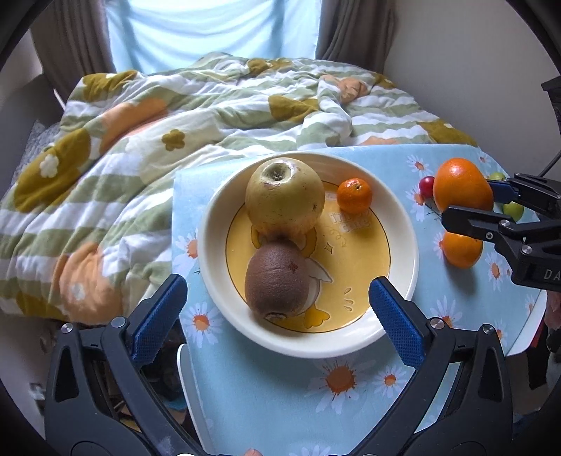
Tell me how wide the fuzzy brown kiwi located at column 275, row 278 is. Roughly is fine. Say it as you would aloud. five centimetres
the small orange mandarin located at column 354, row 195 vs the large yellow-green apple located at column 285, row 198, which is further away the small orange mandarin
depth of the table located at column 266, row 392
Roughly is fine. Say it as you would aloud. thirteen centimetres
